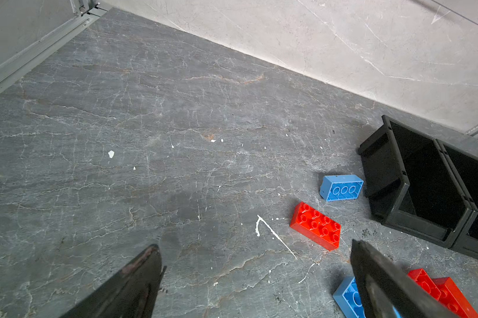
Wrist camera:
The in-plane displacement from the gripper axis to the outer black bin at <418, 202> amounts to 11.7 inches to the right and 6.3 inches down.
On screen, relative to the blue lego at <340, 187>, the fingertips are lower.
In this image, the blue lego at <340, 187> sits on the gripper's right.
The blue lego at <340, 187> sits 12.0 inches from the camera.
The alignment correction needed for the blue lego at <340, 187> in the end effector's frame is 5.0 inches to the right and 4.0 inches down.
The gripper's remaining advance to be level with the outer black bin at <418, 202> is 8.5 inches.
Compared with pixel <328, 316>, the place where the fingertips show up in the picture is higher.
